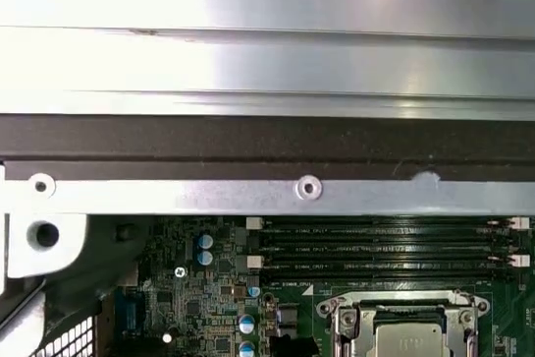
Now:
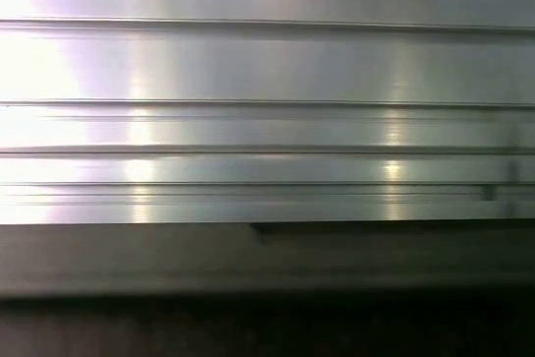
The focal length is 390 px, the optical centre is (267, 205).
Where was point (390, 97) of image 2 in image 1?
[497, 93]
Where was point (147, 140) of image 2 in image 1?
hidden
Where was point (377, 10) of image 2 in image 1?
[491, 26]
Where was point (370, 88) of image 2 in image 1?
[483, 86]
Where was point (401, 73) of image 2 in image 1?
[507, 75]
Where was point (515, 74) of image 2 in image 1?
out of view
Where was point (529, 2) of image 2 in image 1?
out of view
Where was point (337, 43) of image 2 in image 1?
[459, 52]
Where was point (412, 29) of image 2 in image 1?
[517, 41]
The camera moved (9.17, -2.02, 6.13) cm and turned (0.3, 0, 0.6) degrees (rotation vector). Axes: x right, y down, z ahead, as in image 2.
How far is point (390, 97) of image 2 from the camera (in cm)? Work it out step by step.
In image 1: (497, 93)
Lens distortion: small
Without the rotation = (497, 93) rotated by (-0.3, 0, -0.6) degrees = (495, 93)
Parallax in x = 495 - 390 = 105 px
Pixels from centre = 495 - 267 = 228 px
Depth = (focal length * move right - pixels from centre * move ahead) / parallax = (390 * 9.17 - 228 * 6.13) / 105 = (3576.3 - 1397.64) / 105 = 2178.66 / 105 = 20.7 cm
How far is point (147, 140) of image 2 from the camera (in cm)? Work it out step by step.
In image 1: hidden, so can't triangulate
Depth by eye: about 20.2 cm
